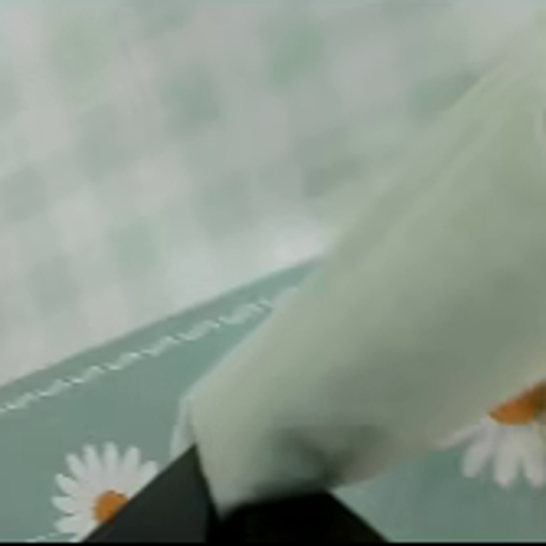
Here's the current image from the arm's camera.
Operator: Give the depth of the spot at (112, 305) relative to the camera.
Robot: The camera is 23 inches from the spot at (112, 305).
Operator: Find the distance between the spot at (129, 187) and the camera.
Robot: The depth is 22 inches.
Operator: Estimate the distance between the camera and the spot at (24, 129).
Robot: Its depth is about 23 inches.
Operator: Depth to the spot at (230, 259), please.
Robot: Estimated at 21 inches.
